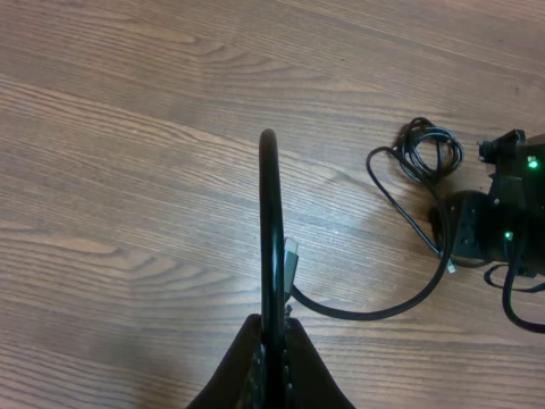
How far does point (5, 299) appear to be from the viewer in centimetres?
39.3

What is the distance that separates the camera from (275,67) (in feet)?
1.592

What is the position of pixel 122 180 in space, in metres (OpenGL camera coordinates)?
(-0.176, 0.029, -0.433)

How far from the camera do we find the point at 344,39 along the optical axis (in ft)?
1.663

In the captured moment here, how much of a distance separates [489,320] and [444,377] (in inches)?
3.67

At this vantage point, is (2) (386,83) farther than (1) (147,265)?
Yes

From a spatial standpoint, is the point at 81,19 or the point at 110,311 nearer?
the point at 110,311

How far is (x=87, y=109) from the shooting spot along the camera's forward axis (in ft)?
1.456

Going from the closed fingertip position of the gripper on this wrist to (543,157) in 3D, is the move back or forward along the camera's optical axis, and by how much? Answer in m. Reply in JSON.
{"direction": "forward", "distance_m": 0.180}

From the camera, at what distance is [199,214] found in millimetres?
436

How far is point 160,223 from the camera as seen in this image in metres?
0.429

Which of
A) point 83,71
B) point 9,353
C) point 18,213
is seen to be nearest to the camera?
point 9,353

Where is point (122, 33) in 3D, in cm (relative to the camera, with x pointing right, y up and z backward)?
(-19.1, 21.7, -46.8)

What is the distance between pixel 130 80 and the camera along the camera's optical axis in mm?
457

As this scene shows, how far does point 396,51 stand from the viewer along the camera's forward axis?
1.686ft

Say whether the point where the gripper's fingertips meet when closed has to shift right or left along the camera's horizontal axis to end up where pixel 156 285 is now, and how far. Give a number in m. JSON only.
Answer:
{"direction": "left", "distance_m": 0.131}

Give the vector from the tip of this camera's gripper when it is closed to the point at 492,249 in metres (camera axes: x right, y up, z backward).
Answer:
(0.213, -0.010, -0.258)

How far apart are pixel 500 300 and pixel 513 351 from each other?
0.208ft

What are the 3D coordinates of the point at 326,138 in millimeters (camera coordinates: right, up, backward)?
(70, 86, -475)

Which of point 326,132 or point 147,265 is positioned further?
point 326,132

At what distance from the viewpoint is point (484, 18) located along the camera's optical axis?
54.4 cm

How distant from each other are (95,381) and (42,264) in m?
0.139

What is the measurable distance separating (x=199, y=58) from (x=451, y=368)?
49.6cm

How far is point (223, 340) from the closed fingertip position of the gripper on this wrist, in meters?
0.344

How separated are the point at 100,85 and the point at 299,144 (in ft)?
0.834

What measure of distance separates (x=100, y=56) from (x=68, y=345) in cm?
34.1

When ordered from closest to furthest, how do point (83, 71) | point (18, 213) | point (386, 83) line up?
1. point (18, 213)
2. point (83, 71)
3. point (386, 83)
